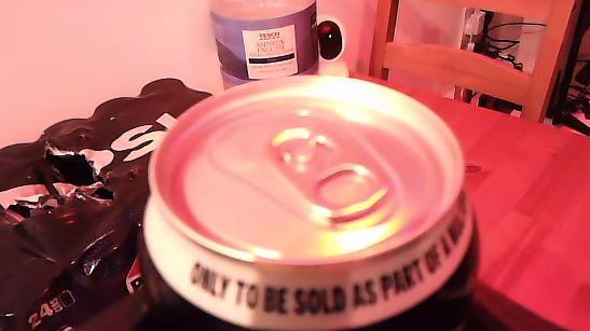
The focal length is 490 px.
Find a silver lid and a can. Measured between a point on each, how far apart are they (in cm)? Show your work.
Silver lid: at (292, 170), depth ≈ 8.3 cm
Can: at (310, 253), depth ≈ 6.9 cm
Offset across the image ≈ 1.2 cm
Depth offset = 8.3 - 6.9 = 1.4 cm
Distance = sqrt(offset across the image^2 + depth offset^2) = sqrt(1.2^2 + 1.4^2) = 1.8 cm
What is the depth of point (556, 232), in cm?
52.8
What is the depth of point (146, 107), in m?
0.589
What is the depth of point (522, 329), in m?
0.091
